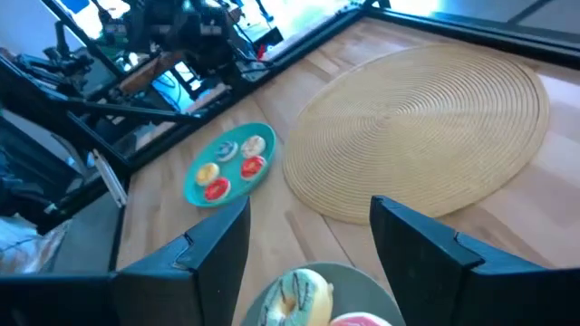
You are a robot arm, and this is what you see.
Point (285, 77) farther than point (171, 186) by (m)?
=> 0.100 m behind.
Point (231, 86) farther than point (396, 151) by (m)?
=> 0.345 m behind.
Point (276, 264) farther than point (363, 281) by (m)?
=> 0.084 m behind.
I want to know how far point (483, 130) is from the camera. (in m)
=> Somewhere near 0.360 m.
